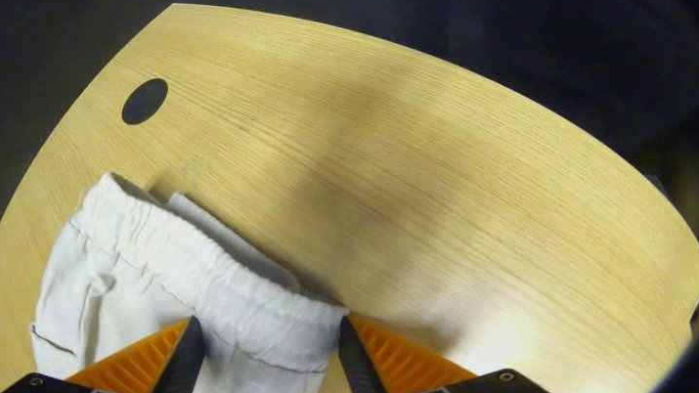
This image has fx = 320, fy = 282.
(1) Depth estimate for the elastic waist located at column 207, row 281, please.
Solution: 0.119 metres
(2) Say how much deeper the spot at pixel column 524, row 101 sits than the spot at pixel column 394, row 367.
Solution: 0.061 metres
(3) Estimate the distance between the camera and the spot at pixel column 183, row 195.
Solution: 0.149 metres
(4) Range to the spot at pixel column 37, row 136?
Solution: 0.235 metres
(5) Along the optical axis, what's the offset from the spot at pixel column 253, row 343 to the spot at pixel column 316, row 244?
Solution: 0.024 metres
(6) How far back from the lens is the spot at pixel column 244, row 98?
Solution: 0.171 metres
